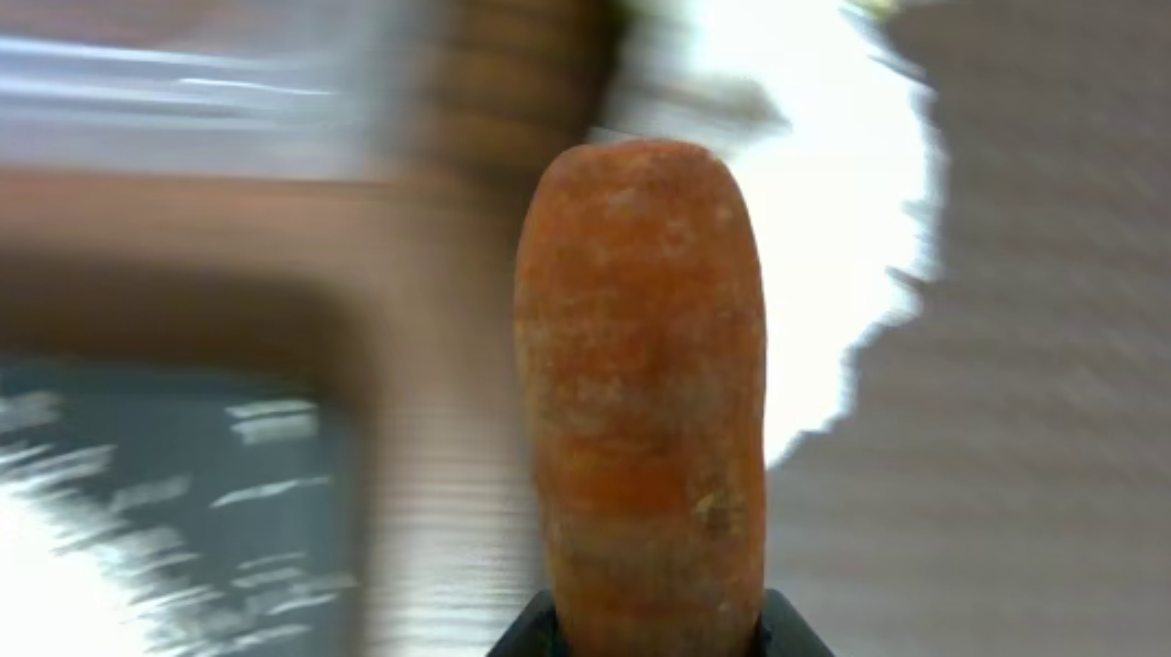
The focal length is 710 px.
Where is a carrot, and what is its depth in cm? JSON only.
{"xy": [640, 305], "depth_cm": 6.6}
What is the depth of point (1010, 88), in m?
0.221
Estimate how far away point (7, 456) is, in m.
0.174
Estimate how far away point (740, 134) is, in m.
0.205
